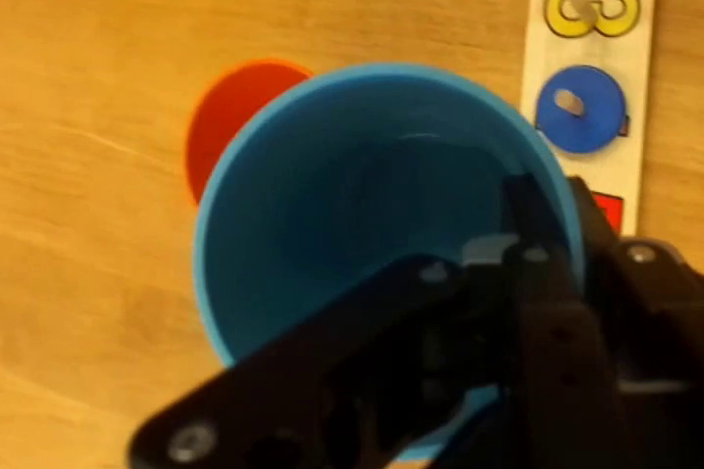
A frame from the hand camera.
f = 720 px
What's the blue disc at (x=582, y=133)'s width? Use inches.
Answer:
1.5 in
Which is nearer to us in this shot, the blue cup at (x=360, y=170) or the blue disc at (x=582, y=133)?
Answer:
the blue cup
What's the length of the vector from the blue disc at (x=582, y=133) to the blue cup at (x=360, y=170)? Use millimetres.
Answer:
135 mm
